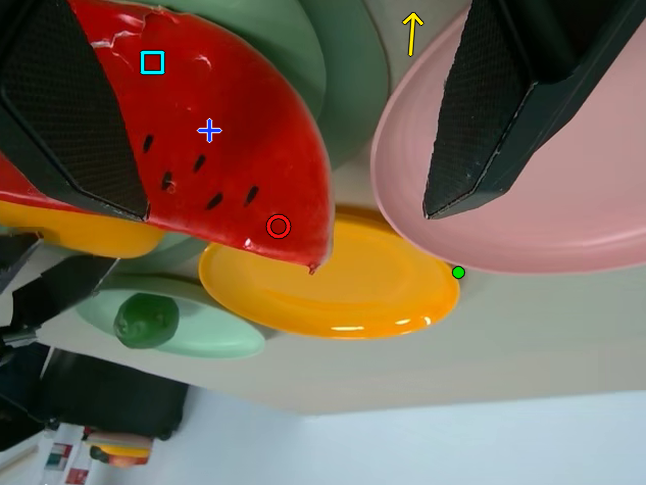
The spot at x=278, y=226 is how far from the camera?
14.1 centimeters
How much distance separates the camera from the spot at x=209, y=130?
13.8 centimeters
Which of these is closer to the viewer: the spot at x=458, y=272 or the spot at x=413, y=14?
The spot at x=413, y=14
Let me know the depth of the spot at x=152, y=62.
13.6 centimeters
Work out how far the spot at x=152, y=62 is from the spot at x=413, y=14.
9.2 centimeters
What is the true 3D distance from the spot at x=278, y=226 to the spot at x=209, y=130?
4.1 centimeters
